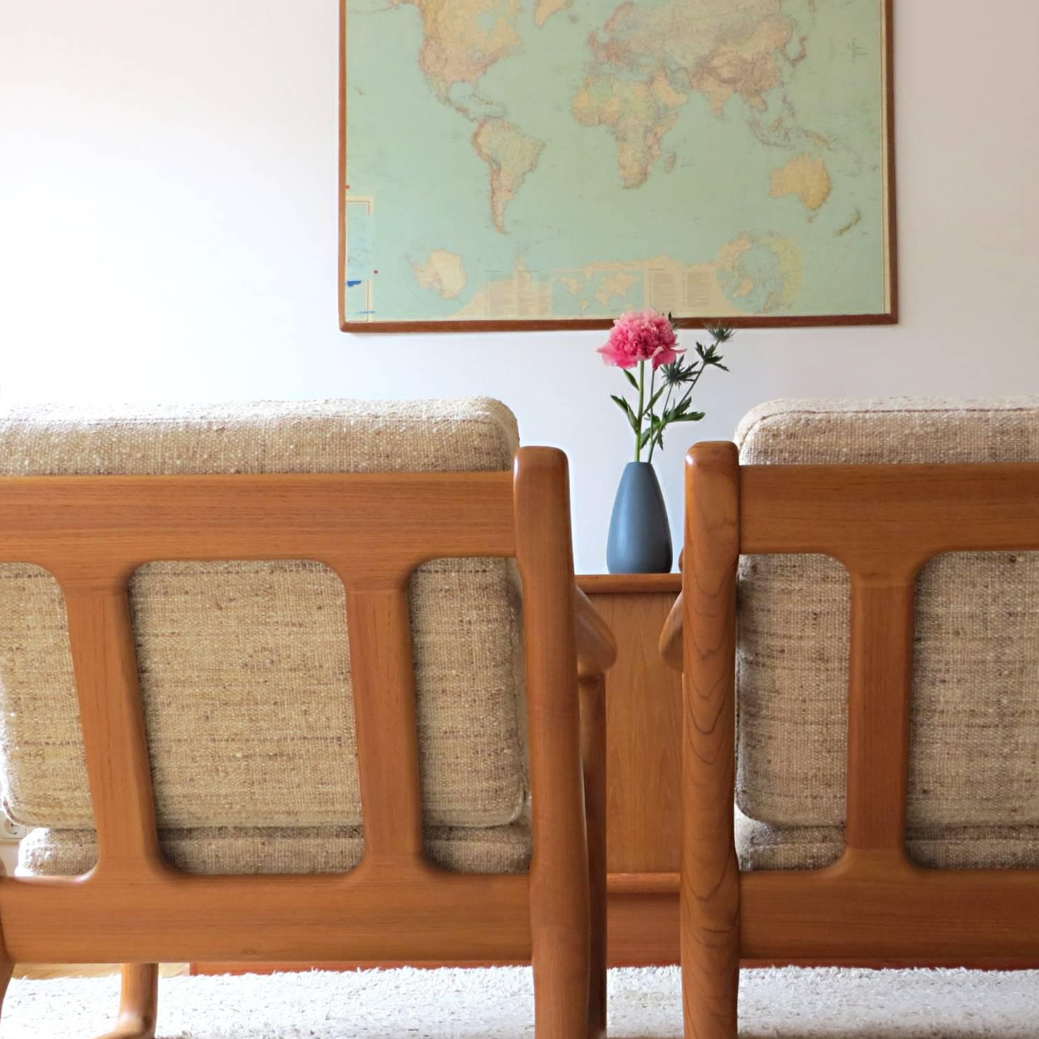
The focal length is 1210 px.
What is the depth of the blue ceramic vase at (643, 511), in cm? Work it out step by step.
Edge pixels: (638, 461), (640, 573)
Physical size ≈ 21.6 cm
Size in the image = √((640 - 638)² + (573 - 461)²) = 112 px
Depth = focal length × physical size / size in the image = 1210 × 21.6 / 112 = 233.4 cm
